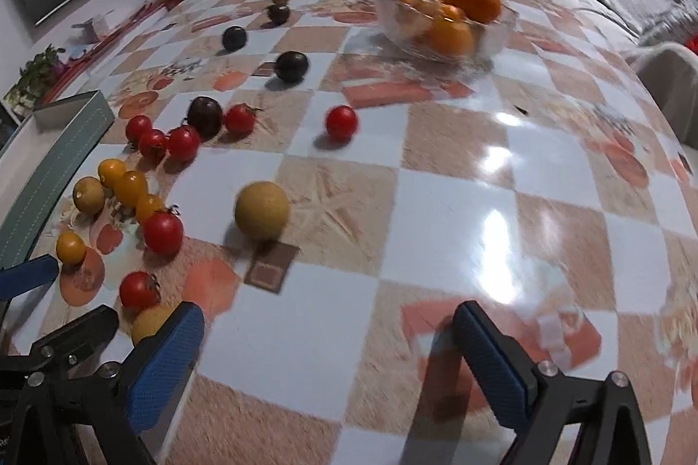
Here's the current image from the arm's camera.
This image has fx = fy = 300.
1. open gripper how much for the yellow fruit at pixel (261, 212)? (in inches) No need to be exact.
1in
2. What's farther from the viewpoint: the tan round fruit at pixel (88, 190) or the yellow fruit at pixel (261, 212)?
the tan round fruit
